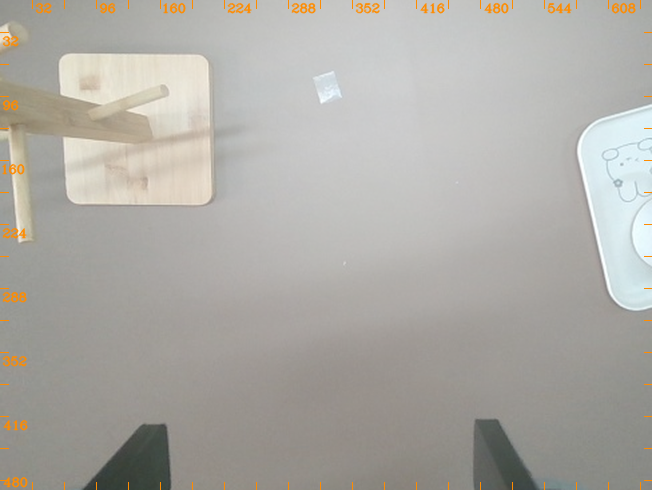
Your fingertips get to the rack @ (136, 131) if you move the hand 0.211 meters left, 0.136 meters up and 0.366 meters forward.
